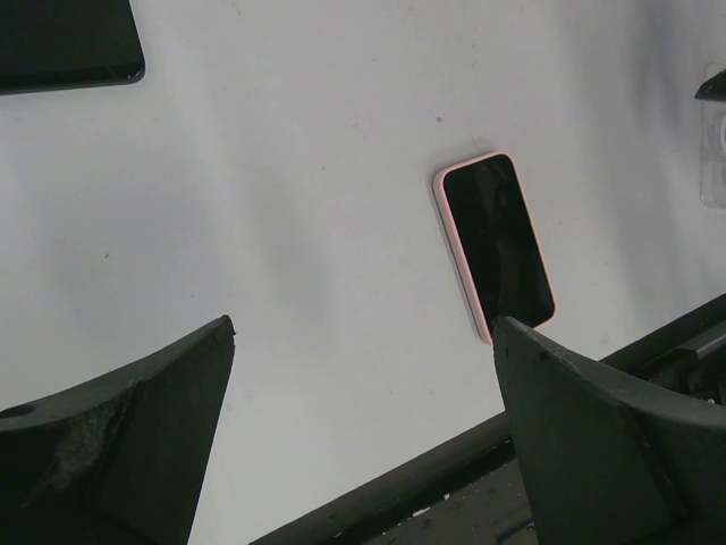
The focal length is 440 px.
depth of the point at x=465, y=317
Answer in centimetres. 36.2 cm
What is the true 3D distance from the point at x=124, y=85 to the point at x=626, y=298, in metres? 0.451 m
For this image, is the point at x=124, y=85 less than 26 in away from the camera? yep
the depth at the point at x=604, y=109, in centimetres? 40.9 cm
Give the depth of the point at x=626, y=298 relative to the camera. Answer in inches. 16.7 in
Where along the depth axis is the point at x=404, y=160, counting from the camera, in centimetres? 34.1 cm
